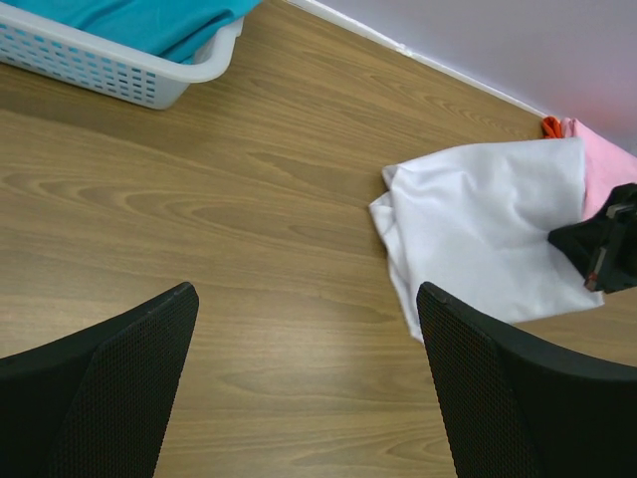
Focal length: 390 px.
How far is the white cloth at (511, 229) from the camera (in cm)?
42.4
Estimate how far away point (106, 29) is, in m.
0.322
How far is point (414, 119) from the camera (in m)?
0.532
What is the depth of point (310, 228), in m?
0.409
